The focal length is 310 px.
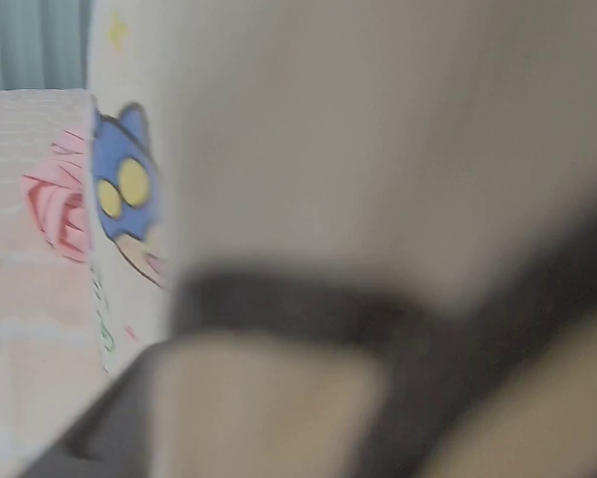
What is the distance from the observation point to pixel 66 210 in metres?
0.198

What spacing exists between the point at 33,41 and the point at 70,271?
1317 mm

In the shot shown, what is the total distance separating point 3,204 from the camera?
0.236 m

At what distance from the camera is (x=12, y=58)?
2.497ft

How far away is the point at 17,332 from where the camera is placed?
0.144 metres

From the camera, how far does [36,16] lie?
722 millimetres

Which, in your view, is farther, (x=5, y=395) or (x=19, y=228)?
(x=19, y=228)

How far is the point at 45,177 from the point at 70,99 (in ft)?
2.403

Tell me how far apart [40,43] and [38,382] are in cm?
139.9

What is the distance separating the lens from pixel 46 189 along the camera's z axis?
0.190 metres

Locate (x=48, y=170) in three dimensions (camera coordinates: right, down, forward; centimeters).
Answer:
(-19.8, -5.0, 19.0)

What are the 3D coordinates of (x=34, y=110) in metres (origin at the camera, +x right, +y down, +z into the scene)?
(-0.641, -0.304, 0.532)

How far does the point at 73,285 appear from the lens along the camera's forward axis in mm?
192

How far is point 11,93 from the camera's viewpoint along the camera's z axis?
645 mm

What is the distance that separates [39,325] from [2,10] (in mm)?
1438

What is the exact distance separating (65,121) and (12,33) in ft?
2.867

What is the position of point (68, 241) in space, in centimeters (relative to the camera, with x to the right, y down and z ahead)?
(-18.1, 0.8, 20.4)

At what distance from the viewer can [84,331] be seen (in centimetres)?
16.6

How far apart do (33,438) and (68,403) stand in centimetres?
2.7
